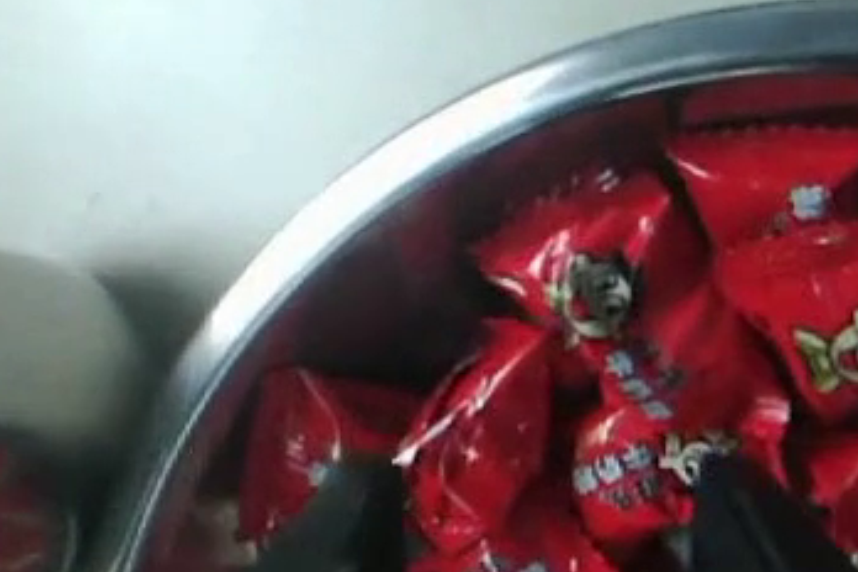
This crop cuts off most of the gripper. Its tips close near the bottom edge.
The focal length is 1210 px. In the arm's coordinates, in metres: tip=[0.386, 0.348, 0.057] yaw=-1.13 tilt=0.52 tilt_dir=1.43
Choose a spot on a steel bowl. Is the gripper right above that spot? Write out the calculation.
Steel bowl: pixel (358, 289)
Spot straight below the gripper: (690, 440)
Error right in the picture ≈ -0.050 m
Error up in the picture ≈ 0.017 m
Picture right, in the arm's axes = (cos(yaw), sin(yaw)) = (cos(-1.13), sin(-1.13)) = (0.427, -0.904)
Picture up, in the arm's axes = (-sin(yaw), cos(yaw)) = (0.904, 0.427)
Move = error right · picture right + error up · picture up = -0.050 · (0.427, -0.904) + 0.017 · (0.904, 0.427) = (-0.006, 0.052) m
New position = tip + move = (0.386, 0.348) + (-0.006, 0.052) = (0.380, 0.400) m
Length of the move = √((-0.006)² + 0.052²) = 0.052 m
Lined up (within 0.02 m)? 0.052 ≥ 0.02, so no
